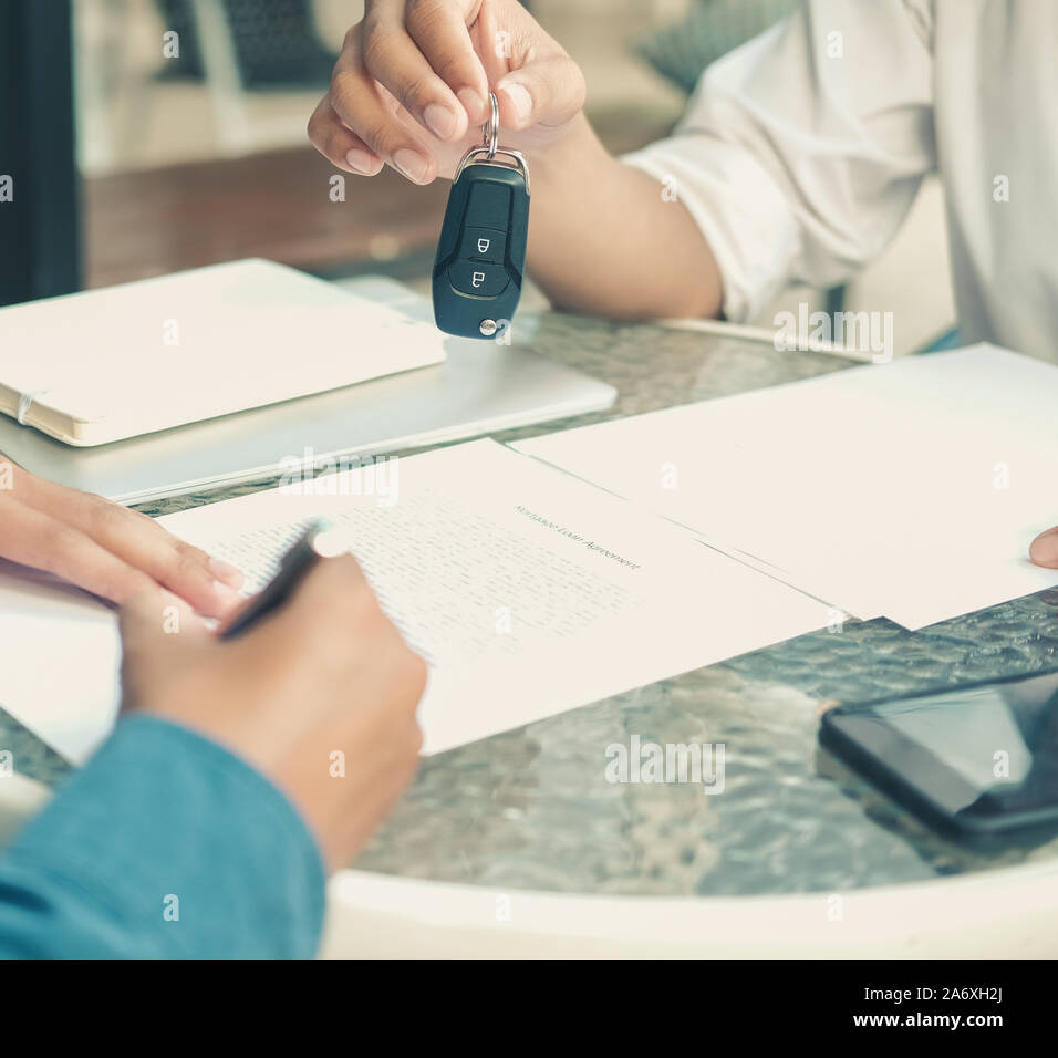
From this photo, how wide is the car key fob located at x=483, y=240? Roughly is fine.
Roughly 4 centimetres.
The black pen or the key ring located at x=493, y=146, farther from camera?
The key ring.
narrower than 4 centimetres, the key ring located at x=493, y=146?
Yes.
